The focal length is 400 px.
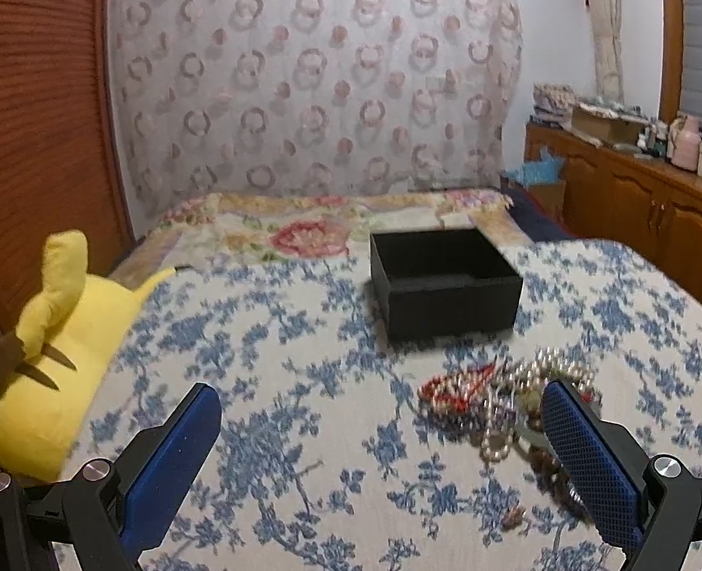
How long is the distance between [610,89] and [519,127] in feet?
2.144

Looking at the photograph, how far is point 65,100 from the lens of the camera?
806 mm

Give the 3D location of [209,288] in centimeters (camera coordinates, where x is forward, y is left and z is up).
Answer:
(46.3, 17.2, -0.4)

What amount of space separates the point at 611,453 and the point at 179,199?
240.9 centimetres

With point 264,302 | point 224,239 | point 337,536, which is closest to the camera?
point 337,536

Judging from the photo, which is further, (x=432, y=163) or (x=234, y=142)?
(x=432, y=163)

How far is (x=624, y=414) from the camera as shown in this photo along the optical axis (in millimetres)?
260

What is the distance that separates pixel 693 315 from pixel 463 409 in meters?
0.356

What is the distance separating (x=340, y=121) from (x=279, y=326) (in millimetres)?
1913

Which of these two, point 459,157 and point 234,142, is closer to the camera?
point 234,142

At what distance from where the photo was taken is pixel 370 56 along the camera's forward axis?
189.8 centimetres

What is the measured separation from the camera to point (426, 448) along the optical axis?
262 mm

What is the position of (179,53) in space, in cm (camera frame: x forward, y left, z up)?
(174.8, 95.7, 123.2)

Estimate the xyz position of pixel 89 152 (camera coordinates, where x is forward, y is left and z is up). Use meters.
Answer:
(0.983, 0.811, 0.395)

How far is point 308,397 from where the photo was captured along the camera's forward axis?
31.1 centimetres

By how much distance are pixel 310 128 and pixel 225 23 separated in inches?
30.90

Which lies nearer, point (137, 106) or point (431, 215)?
point (431, 215)

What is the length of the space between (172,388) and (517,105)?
2457 mm

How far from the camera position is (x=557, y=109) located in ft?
6.231

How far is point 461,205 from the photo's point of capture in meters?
1.479

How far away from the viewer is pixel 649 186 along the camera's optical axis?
1.268m

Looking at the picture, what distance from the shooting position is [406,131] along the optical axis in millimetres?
2125

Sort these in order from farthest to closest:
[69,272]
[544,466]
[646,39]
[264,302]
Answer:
1. [646,39]
2. [69,272]
3. [264,302]
4. [544,466]
